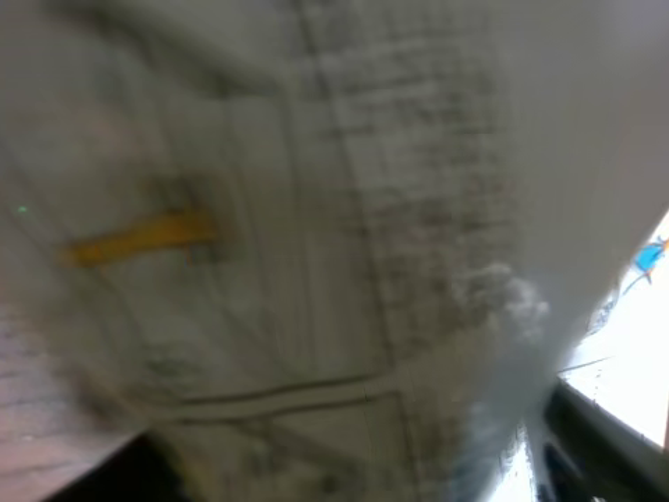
If I'm looking through this camera, how far away is the spot at (562,405), in cm?
Answer: 7.3
Can you see whether the spot at (209,371) or the spot at (9,25) is farther from the camera?
Answer: spot at (209,371)
How far away does the spot at (92,371) sit from the point where this was shot, in cm?
Answer: 8.8
How far away from the viewer does the spot at (188,190) sit, in cm?
Answer: 7.7
